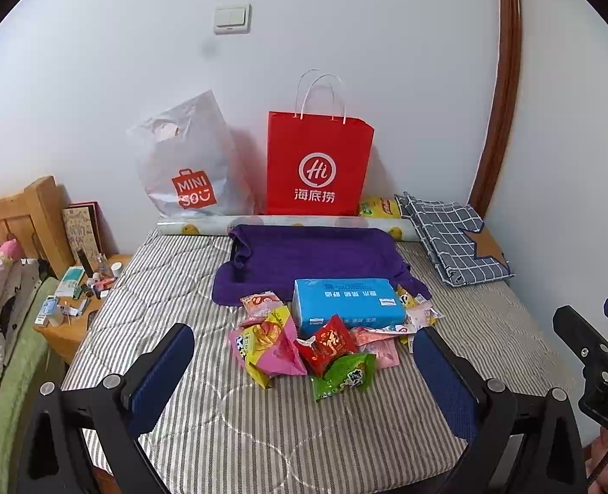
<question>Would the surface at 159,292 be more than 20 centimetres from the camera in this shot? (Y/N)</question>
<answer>Y</answer>
